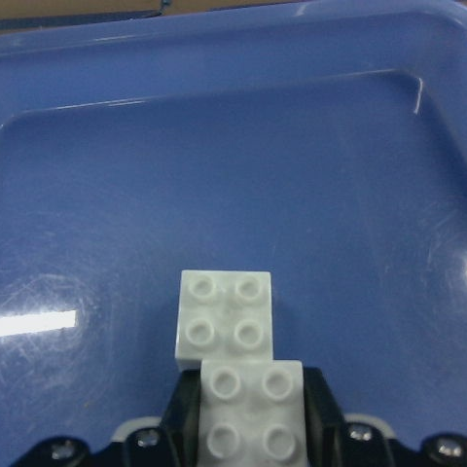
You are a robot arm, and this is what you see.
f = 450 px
[INFO] the resting block @ (225, 315)_width: 3.1 cm
[INFO] depth to the resting block @ (225, 315): 15.2 cm
[INFO] true distance the resting block @ (225, 315) to the held block @ (252, 413): 3.3 cm
